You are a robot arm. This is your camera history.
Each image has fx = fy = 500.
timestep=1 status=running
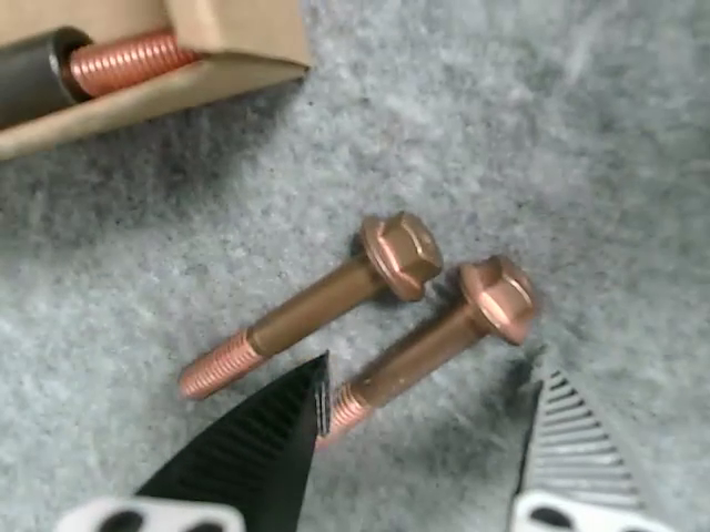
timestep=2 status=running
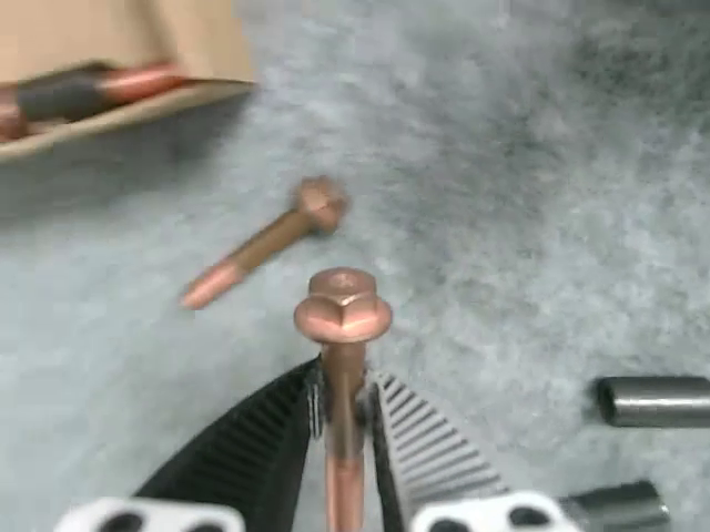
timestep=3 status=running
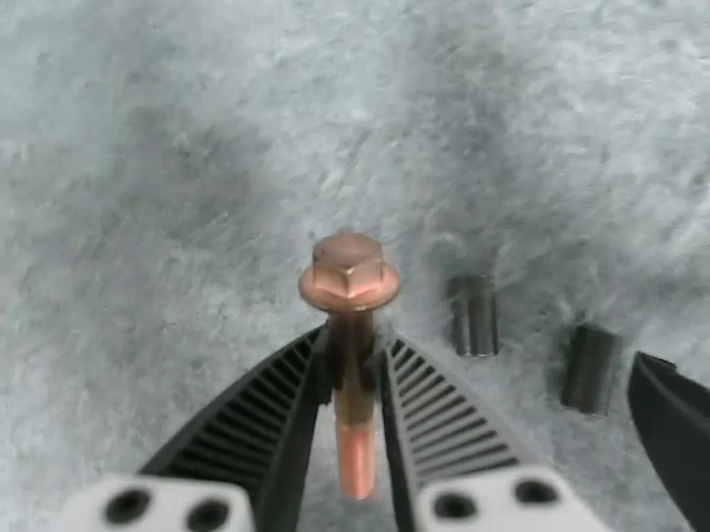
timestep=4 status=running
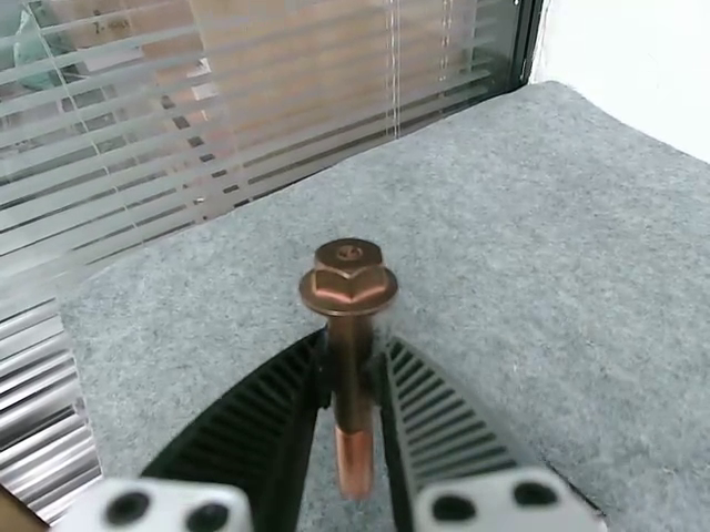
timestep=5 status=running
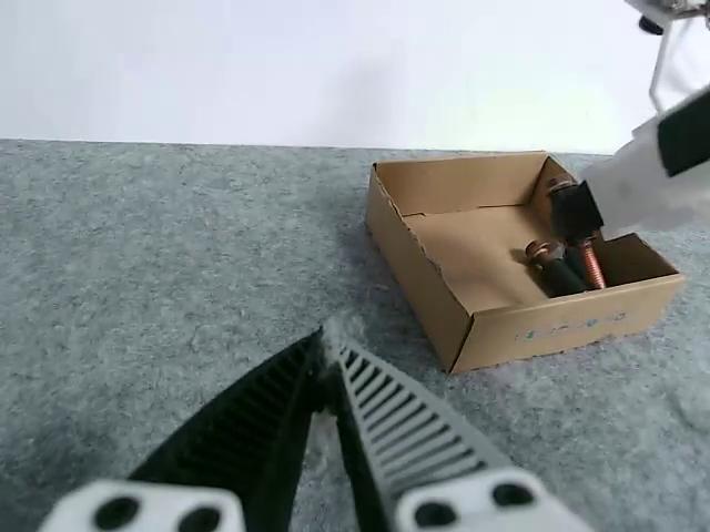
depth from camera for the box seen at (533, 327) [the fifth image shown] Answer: The box seen at (533, 327) is at a depth of 0.273 m.
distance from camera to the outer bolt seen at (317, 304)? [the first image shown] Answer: In camera coordinates, the outer bolt seen at (317, 304) has a depth of 0.126 m.
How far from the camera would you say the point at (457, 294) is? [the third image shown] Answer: The point at (457, 294) is at a depth of 0.208 m.
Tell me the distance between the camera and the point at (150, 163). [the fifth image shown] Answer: From where the picture was taken, the point at (150, 163) is about 0.396 m away.
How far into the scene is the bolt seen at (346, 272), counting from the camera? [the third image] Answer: Looking through the camera, the bolt seen at (346, 272) is about 0.109 m away.
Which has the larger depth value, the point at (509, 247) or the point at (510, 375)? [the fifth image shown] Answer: Measured from the camera, the farther of the point at (509, 247) and the point at (510, 375) is the point at (509, 247).
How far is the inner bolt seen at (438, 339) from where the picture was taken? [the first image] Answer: The distance from the camera to the inner bolt seen at (438, 339) is 0.119 m.
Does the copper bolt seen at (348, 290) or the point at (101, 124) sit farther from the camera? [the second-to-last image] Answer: For the copper bolt seen at (348, 290) versus the point at (101, 124), the deeper object is the point at (101, 124).
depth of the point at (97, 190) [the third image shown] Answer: The camera is separated from the point at (97, 190) by 0.247 m.
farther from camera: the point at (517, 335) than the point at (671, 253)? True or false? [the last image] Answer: false
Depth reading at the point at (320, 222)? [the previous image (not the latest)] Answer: The photo places the point at (320, 222) at a depth of 0.468 m.
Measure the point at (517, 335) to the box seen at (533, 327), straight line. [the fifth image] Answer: As the crow flies, the point at (517, 335) to the box seen at (533, 327) is 0.009 m.
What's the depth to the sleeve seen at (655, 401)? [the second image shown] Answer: The photo places the sleeve seen at (655, 401) at a depth of 0.184 m.
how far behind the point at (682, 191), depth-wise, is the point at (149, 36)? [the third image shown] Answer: How much farther the point at (149, 36) is than the point at (682, 191) from the camera: 0.042 m.
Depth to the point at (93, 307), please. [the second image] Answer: The estimated depth of the point at (93, 307) from the camera is 0.212 m.
